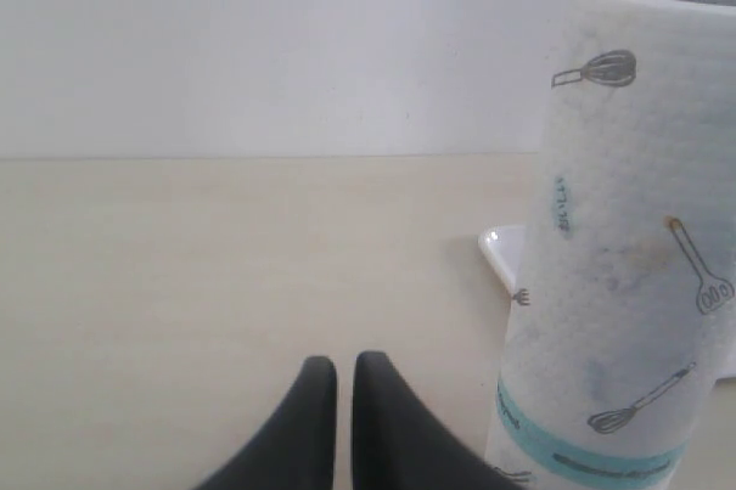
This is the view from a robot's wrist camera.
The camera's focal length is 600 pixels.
At what distance from the camera does the white tray at column 499, row 242 appear, in cm?
=> Approx. 51 cm
To reach the dark whisk drawing at column 612, row 69, how far do I go left or right, up or down, forward or back, in cm?
=> 8 cm right / 6 cm up / 8 cm forward
In order to align with the white tray at column 499, row 242, should the arm translate left or right?
=> Right
Should you shift left or right to be lined up with the paper towel roll at column 621, row 334?
=> Right
How much reach is still needed along the approach axis to get level with the paper towel roll at column 621, row 334, in cm?
=> Approx. 8 cm
